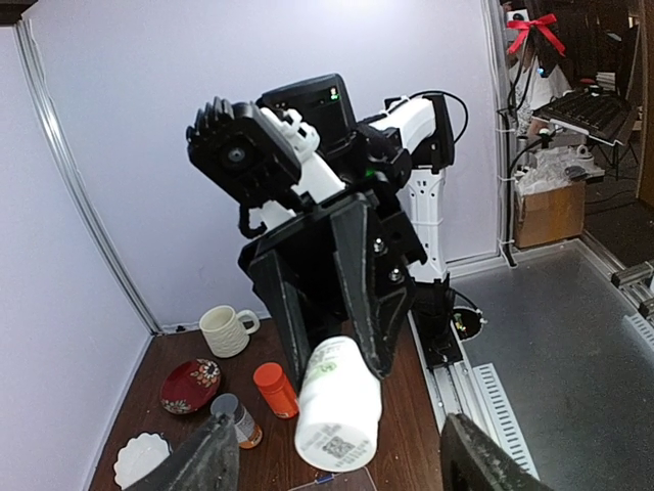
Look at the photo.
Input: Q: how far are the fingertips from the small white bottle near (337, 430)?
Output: 2 millimetres.
